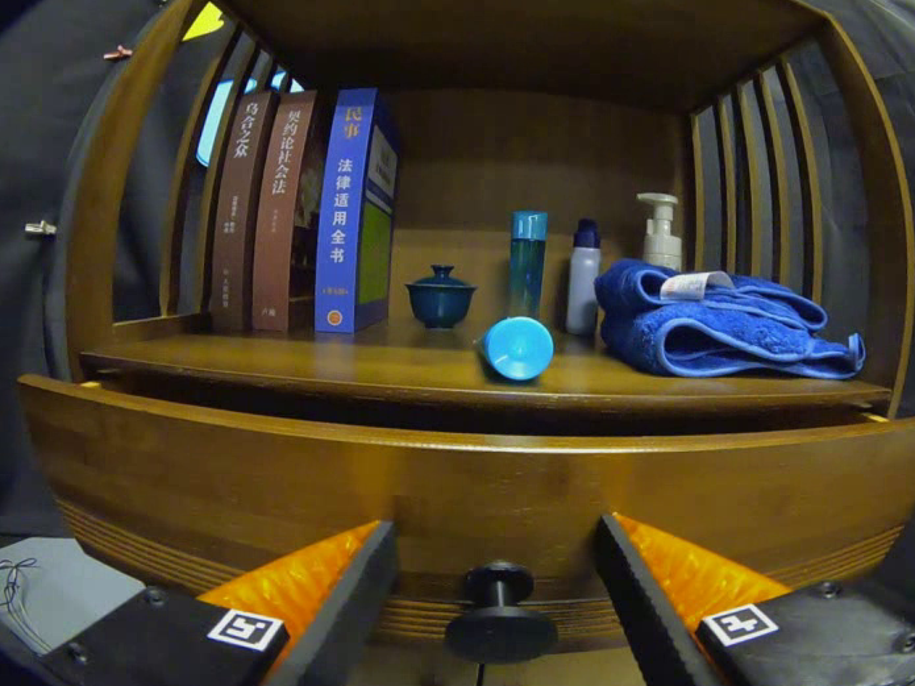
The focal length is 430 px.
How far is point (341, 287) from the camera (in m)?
0.359
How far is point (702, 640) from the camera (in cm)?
6.2
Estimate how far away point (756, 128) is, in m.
0.352
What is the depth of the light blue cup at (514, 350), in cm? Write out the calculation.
Actual size ≈ 3.7 cm
Opposite edges: (479, 350), (553, 350)
Size in the image = 553 - 479 = 74 px
Distance from the camera = focal length · actual size / size in the image = 430 · 3.7 / 74 = 21.5 cm
